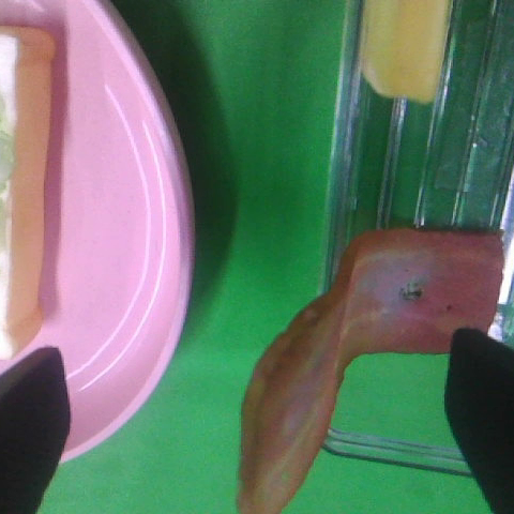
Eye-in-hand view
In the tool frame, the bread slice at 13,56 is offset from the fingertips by six centimetres to the left, seven centimetres up and six centimetres forward.
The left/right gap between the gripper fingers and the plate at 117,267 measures four centimetres to the left.
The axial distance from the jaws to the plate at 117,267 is seven centimetres.
